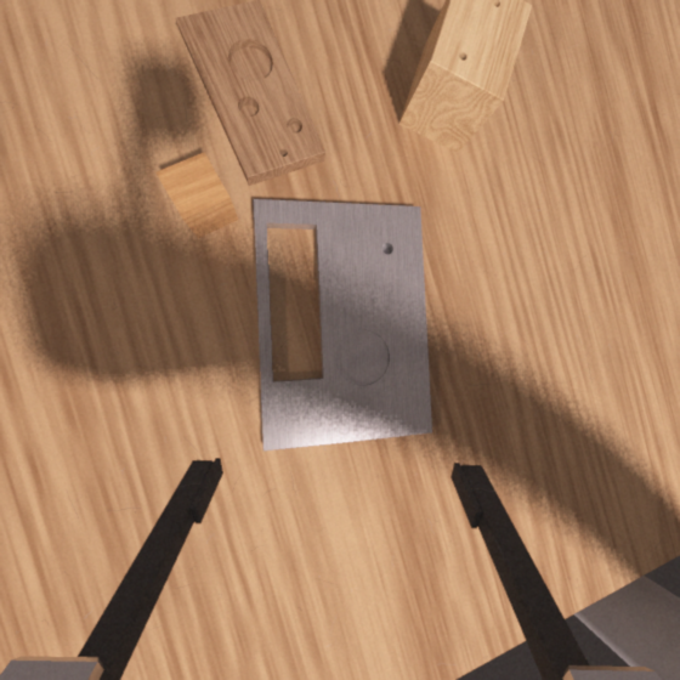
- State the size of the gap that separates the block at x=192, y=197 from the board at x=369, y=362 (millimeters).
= 11
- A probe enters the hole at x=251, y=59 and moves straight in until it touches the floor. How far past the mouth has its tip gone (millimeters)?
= 6
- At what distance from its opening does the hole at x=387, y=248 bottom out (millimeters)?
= 8
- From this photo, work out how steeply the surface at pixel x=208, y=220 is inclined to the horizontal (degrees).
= 90
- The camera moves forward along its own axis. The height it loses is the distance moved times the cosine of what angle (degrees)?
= 11
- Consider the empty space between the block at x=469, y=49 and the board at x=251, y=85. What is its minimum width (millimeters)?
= 67
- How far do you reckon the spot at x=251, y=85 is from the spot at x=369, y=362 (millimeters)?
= 200
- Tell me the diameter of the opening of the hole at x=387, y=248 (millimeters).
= 8
